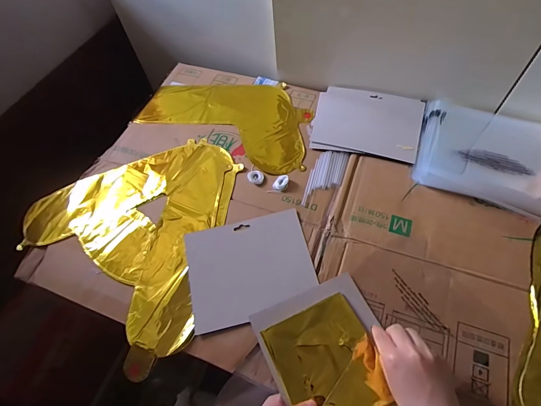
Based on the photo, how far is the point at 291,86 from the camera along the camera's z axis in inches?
29.40

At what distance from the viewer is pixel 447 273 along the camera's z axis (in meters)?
0.499

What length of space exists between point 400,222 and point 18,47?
1073mm

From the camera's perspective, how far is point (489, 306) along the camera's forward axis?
1.552ft

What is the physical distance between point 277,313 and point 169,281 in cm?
18.6

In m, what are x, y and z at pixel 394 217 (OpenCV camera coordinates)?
(0.210, 0.025, 0.553)

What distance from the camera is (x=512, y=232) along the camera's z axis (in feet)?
1.719

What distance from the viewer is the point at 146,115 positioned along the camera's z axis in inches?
29.54

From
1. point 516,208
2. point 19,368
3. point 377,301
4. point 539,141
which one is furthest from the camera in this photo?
point 19,368

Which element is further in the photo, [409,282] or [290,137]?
[290,137]

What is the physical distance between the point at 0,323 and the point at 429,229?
1186mm

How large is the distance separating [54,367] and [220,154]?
2.648 ft

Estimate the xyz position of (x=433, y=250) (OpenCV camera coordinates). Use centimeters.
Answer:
(25.9, 7.6, 51.8)

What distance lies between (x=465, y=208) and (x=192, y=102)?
1.960 ft

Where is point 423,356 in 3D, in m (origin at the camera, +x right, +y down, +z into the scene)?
(0.171, 0.171, 0.363)

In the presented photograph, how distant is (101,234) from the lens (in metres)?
0.582

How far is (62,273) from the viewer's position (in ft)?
1.813

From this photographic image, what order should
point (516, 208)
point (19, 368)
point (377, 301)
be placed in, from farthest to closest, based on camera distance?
point (19, 368)
point (516, 208)
point (377, 301)

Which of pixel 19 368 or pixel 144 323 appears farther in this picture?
pixel 19 368

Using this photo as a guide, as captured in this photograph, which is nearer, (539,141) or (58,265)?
(58,265)

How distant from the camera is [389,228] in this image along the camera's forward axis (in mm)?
544

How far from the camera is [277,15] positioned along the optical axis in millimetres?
646
